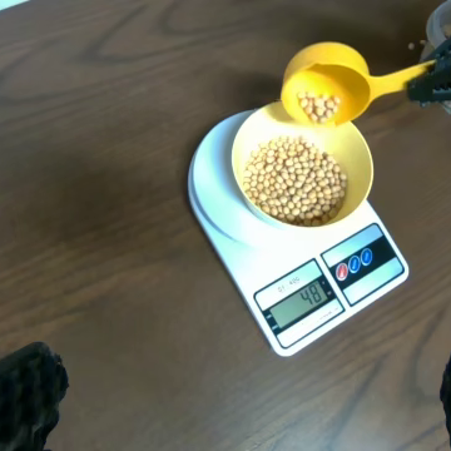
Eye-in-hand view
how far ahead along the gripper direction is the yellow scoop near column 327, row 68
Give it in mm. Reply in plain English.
Only counting the approach direction, the yellow scoop near column 327, row 68 is forward of the fingertip plane by 231 millimetres.
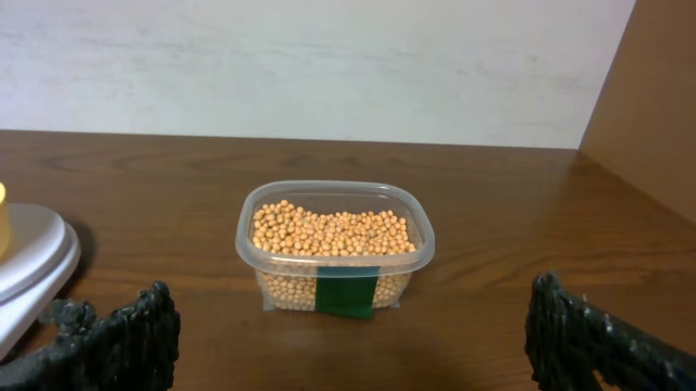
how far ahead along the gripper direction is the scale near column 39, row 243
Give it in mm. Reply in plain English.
Only counting the approach direction, the scale near column 39, row 243 is forward of the fingertip plane by 173 millimetres.
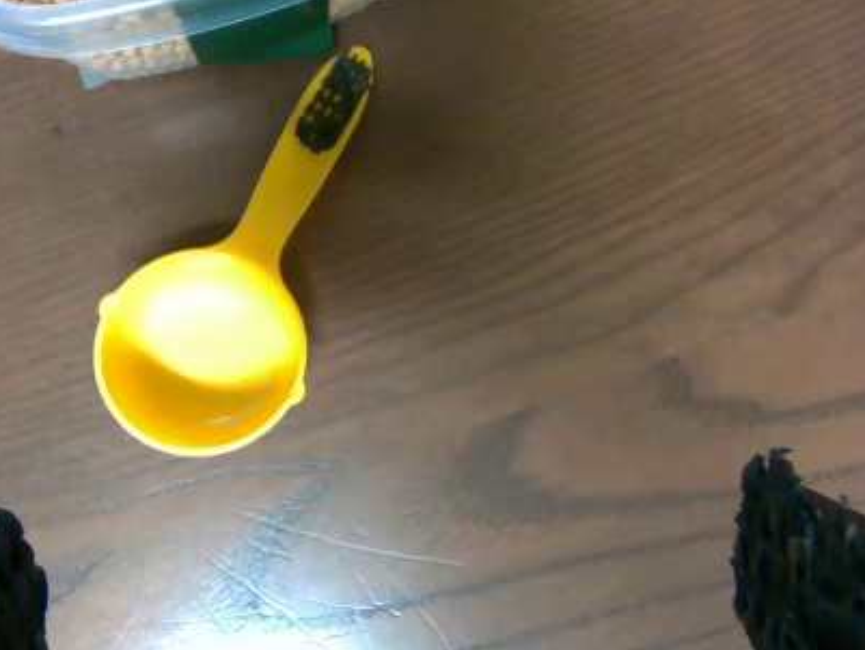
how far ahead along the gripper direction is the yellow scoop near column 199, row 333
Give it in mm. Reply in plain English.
Only counting the approach direction, the yellow scoop near column 199, row 333 is forward of the fingertip plane by 131 millimetres.
